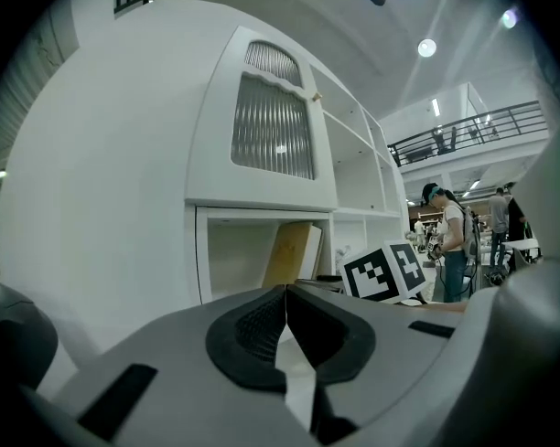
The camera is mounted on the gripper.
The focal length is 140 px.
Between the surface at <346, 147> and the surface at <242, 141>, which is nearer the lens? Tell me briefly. Should be the surface at <242, 141>.
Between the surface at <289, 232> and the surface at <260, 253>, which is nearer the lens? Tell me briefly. Should be the surface at <289, 232>.
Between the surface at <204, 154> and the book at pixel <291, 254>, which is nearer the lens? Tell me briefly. Should be the surface at <204, 154>.
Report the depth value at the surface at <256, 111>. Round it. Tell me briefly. That's 22 centimetres.
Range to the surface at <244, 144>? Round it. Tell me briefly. Around 21 centimetres.
